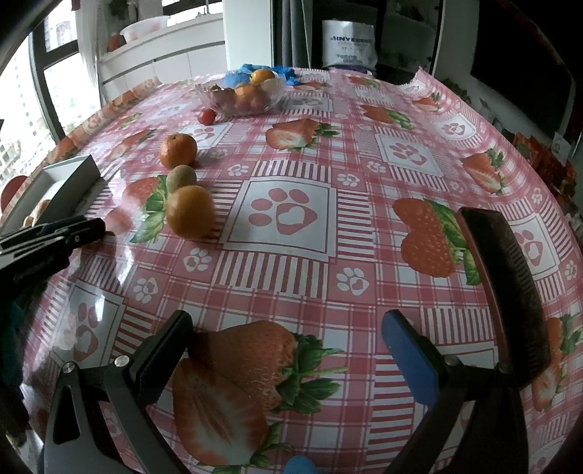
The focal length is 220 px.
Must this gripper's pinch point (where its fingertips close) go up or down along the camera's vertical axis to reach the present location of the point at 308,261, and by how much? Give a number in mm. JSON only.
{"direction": "up", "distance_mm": 29}

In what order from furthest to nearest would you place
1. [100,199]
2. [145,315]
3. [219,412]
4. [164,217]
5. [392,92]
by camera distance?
[392,92] > [100,199] > [164,217] > [145,315] > [219,412]

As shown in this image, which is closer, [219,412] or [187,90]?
[219,412]

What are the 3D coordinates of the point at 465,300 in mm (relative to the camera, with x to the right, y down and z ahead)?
(123, 35, 114)

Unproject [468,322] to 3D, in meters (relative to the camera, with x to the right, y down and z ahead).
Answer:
(0.120, 0.048, 0.105)

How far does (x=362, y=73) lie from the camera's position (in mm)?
915

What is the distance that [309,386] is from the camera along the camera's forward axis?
9.4 cm

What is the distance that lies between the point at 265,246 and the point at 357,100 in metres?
0.342

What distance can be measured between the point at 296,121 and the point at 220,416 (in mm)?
293

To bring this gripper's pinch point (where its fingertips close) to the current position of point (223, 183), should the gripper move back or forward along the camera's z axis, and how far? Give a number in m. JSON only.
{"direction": "forward", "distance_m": 0.048}

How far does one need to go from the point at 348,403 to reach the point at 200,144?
26.7 centimetres

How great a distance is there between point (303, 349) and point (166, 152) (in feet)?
0.644

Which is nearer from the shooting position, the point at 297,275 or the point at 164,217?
the point at 297,275

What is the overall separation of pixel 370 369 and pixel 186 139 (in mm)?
230

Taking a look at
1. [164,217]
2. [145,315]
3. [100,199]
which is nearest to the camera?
[145,315]

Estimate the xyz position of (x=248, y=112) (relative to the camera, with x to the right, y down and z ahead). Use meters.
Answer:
(-0.050, -0.181, 0.254)

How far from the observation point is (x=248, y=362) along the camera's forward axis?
0.327 feet

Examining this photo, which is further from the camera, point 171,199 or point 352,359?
point 171,199

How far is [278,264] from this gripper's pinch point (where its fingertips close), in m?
0.028

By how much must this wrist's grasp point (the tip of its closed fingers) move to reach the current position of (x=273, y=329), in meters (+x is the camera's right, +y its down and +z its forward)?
(-0.007, 0.004, -0.019)

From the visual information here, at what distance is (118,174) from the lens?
20.3cm

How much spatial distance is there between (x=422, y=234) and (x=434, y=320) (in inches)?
2.63

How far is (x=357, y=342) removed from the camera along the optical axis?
0.106 m

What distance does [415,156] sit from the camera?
21.0cm

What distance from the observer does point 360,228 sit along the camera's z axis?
0.149m

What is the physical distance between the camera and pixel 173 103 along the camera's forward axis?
13.59 inches

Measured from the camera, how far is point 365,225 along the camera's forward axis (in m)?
0.150
